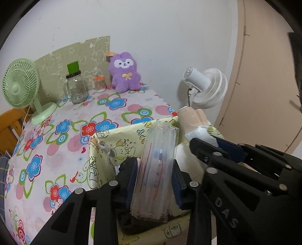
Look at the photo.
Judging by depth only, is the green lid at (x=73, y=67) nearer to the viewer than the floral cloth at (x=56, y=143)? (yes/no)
No.

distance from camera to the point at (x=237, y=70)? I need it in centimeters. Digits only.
73.9

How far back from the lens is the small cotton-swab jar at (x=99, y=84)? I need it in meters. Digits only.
0.477

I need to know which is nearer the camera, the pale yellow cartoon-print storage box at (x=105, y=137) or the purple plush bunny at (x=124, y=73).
pale yellow cartoon-print storage box

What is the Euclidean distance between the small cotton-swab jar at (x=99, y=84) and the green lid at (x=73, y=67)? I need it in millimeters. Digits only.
161

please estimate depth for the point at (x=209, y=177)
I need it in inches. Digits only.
2.4

